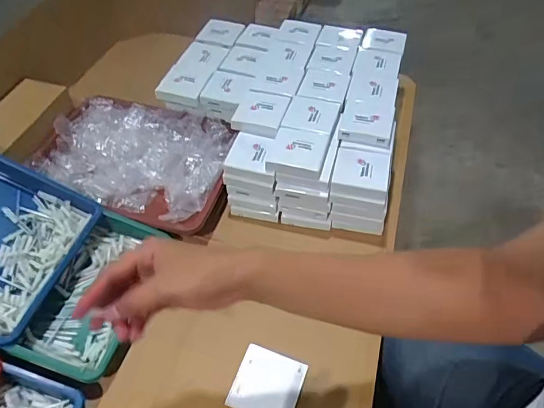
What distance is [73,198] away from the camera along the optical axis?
0.657 meters

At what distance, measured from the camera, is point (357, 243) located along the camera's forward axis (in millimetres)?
706

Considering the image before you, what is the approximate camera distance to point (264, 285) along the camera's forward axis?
410 millimetres

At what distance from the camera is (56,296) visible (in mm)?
609

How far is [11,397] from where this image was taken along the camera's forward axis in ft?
1.709

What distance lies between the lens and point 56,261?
0.601 meters

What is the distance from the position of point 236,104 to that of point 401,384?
0.530 meters

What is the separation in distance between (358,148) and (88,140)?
0.489 metres

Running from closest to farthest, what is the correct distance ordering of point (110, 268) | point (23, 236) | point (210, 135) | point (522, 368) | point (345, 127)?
point (110, 268) → point (522, 368) → point (23, 236) → point (345, 127) → point (210, 135)

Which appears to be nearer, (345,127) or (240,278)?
(240,278)

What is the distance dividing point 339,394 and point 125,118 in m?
0.597

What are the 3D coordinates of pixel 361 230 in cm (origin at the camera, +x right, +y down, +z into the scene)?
(15.3, 4.5, 71.7)

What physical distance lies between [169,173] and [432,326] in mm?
522

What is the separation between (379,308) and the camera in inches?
16.34

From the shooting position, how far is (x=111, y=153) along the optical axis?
76.8 cm

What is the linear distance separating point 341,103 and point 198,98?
0.256 metres

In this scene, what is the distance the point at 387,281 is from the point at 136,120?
57.5 centimetres

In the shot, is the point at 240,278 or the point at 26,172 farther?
the point at 26,172

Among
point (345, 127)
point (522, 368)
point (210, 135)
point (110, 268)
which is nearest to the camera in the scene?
point (110, 268)

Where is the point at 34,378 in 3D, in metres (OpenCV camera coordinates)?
(-0.295, 0.217, 0.524)

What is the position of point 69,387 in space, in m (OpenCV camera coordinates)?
(-0.251, 0.227, 0.524)

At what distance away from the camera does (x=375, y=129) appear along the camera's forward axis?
707 millimetres

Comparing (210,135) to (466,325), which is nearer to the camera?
(466,325)
